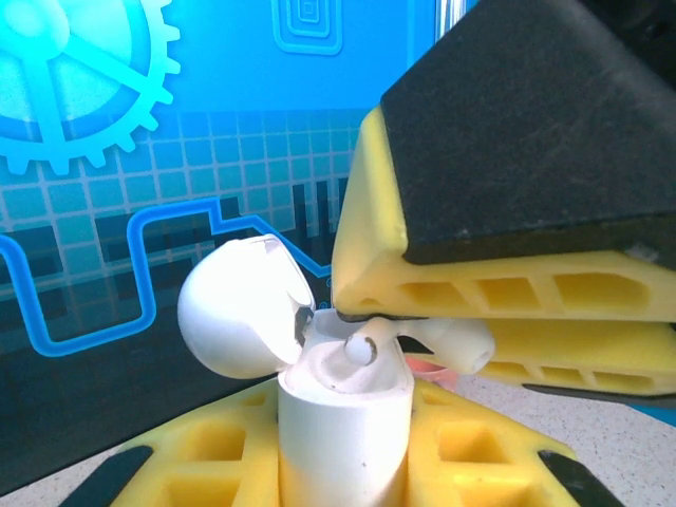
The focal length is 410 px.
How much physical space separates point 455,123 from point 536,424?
58.3cm

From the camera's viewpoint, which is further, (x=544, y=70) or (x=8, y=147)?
(x=8, y=147)

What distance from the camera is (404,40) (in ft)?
2.227

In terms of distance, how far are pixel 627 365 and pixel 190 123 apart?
52.2cm

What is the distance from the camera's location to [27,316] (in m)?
0.440

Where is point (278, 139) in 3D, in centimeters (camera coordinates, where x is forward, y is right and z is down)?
(58.1, -8.4, -16.0)

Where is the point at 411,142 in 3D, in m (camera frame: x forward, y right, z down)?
(0.064, 0.011, -0.017)

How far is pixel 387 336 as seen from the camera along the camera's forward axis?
73 mm

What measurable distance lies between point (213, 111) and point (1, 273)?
11.51 inches

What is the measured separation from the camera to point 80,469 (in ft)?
1.601

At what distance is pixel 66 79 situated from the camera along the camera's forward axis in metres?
0.419

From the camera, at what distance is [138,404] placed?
1.756ft

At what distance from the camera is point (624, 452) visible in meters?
0.482

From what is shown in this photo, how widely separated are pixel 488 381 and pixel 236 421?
626 millimetres

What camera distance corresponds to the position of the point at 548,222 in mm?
43

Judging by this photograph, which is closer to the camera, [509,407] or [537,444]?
[537,444]

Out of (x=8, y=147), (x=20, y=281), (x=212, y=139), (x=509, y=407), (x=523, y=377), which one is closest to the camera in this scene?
(x=523, y=377)
